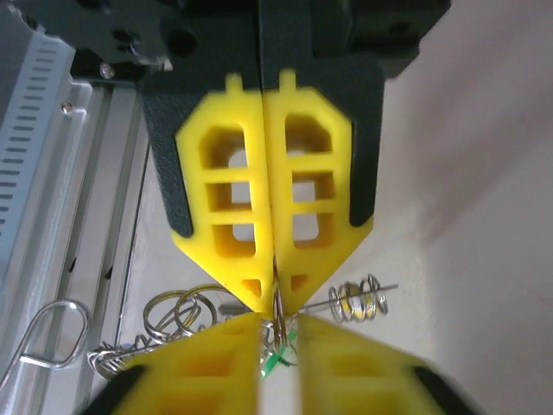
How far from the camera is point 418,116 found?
34.2 centimetres

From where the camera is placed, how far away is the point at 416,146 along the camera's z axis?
33.0 cm

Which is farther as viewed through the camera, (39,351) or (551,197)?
(551,197)

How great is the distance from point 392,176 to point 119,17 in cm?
28.3

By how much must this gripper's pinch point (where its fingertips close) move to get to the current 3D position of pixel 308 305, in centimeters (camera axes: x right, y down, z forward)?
(2.5, 4.4, 17.3)

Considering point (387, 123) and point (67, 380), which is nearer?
point (67, 380)

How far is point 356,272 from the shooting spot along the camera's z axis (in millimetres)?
284

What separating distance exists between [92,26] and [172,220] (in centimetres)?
4.8

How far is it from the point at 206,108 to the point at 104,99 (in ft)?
0.975

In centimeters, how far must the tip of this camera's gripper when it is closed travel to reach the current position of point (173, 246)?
20.3

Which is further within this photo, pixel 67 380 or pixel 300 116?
pixel 67 380

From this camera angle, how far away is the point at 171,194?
0.263 feet

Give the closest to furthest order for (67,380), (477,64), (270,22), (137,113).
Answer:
(270,22)
(67,380)
(137,113)
(477,64)

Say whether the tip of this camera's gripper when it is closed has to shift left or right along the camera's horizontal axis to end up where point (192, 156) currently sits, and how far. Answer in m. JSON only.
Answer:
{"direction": "left", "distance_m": 0.020}

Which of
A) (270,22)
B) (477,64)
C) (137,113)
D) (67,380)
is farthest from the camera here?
(477,64)

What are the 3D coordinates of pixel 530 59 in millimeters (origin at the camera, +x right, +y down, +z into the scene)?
(290, -168, 382)

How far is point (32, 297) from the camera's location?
25.6 cm

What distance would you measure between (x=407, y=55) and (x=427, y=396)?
95 millimetres

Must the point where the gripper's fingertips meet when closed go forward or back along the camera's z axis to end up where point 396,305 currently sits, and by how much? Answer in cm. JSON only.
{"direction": "forward", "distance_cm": 18.3}

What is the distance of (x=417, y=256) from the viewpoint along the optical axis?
0.293m

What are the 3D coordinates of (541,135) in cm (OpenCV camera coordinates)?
(27.5, -7.4, 34.7)

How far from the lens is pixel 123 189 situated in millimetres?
291

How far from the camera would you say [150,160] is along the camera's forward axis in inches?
11.89

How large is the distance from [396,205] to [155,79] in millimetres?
273

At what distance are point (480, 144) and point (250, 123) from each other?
1.115 ft

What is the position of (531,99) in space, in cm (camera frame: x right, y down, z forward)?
(27.7, -11.6, 36.2)

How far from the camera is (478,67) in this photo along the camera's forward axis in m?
0.371
